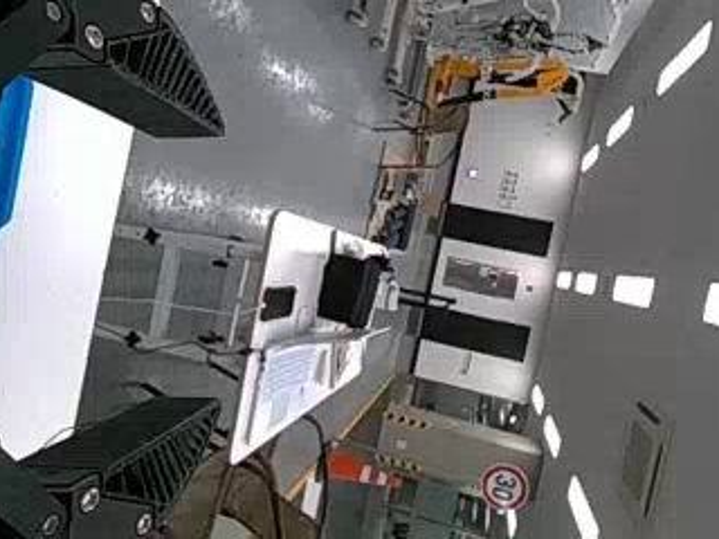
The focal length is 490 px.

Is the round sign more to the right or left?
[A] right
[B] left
[A] right

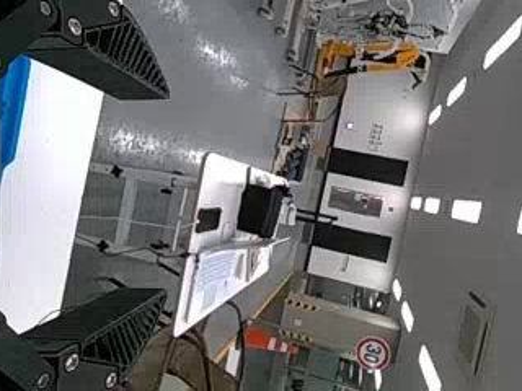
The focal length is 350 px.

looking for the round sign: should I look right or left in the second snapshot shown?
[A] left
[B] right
[B] right

